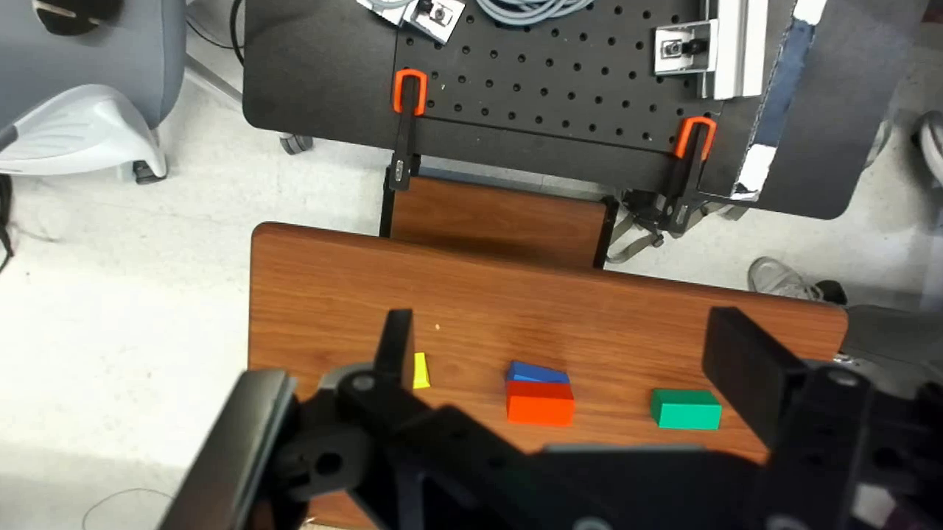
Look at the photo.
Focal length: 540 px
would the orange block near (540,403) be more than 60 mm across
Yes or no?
no
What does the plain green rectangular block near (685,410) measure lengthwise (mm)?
I'd guess 68 mm.
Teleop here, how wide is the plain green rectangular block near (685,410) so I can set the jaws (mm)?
I'd say 41 mm.
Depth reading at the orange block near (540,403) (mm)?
Approximately 521 mm.
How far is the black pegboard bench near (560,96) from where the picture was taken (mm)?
Roughly 492 mm from the viewpoint.
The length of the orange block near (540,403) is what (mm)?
Around 67 mm long.
